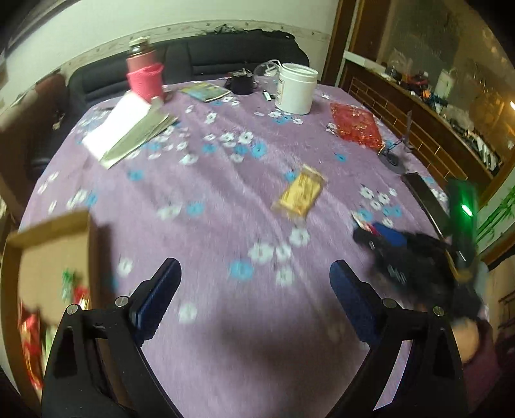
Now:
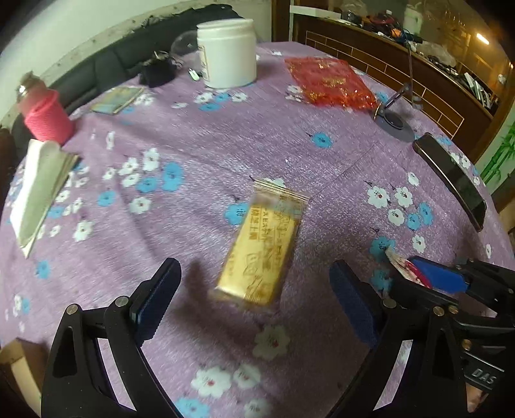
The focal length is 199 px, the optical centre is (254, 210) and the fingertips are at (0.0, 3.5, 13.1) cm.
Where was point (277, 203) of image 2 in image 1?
[313, 176]
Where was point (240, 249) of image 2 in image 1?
[293, 189]
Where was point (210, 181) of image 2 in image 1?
[281, 158]
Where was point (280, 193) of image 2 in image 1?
[314, 174]
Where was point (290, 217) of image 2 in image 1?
[318, 183]
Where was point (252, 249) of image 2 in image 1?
[299, 190]
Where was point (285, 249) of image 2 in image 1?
[314, 195]
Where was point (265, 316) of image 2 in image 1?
[298, 222]
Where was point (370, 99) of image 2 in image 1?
[379, 142]
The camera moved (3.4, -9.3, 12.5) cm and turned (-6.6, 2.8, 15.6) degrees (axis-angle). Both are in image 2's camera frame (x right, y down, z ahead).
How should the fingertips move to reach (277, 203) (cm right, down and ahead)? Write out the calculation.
In image 1: (313, 176)
Lens distortion: small
Corrected for the turn = (313, 176) rotated by (6.6, -2.8, -15.6) degrees = (290, 139)
Disparity in y = 139 - 203 = -64 px
Pixels from centre = 139 - 210 = -71 px
Depth = (focal length * move down - pixels from centre * move ahead) / disparity = (199 * (-9.3) - (-71) * 12.5) / (-64) = (-1850.7 - (-887.5)) / (-64) = -963.2 / (-64) = 15.1 cm
Right of the camera = (x - centre x) * depth / focal length = (277 - 254) * 15.1 / 199 = 1.7 cm
Down from the camera = (y - centre y) * depth / focal length = (203 - 210) * 15.1 / 199 = -0.5 cm
Offset = (right, down, depth) - fingertips = (1.7, -0.5, 15.1) - (0.0, 3.5, 13.1) = (1.7, -4.0, 2.0) cm
Between the fingers? no
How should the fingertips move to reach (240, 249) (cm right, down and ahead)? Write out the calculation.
In image 1: (293, 189)
Lens distortion: small
Corrected for the turn = (293, 189) rotated by (6.6, -2.8, -15.6) degrees = (274, 157)
Disparity in y = 157 - 249 = -92 px
Pixels from centre = 157 - 210 = -53 px
Depth = (focal length * move down - pixels from centre * move ahead) / disparity = (199 * (-9.3) - (-53) * 12.5) / (-92) = (-1850.7 - (-662.5)) / (-92) = -1188.2 / (-92) = 12.9 cm
Right of the camera = (x - centre x) * depth / focal length = (240 - 254) * 12.9 / 199 = -0.9 cm
Down from the camera = (y - centre y) * depth / focal length = (249 - 210) * 12.9 / 199 = 2.5 cm
Offset = (right, down, depth) - fingertips = (-0.9, 2.5, 12.9) - (0.0, 3.5, 13.1) = (-0.9, -1.0, -0.2) cm
Between the fingers? yes
